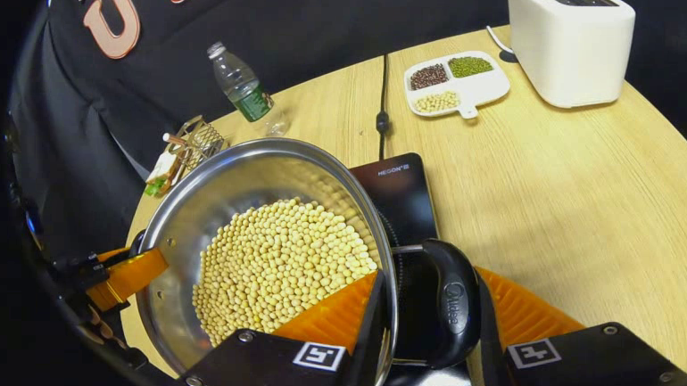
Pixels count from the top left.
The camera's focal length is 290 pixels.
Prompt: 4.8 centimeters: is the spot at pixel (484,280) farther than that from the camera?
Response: yep

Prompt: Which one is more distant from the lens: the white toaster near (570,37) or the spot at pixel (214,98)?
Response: the spot at pixel (214,98)

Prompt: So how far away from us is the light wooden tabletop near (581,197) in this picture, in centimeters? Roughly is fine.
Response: 21 centimeters

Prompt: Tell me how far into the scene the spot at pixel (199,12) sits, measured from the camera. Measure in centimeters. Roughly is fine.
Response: 44 centimeters

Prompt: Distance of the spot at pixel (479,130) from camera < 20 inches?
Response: yep

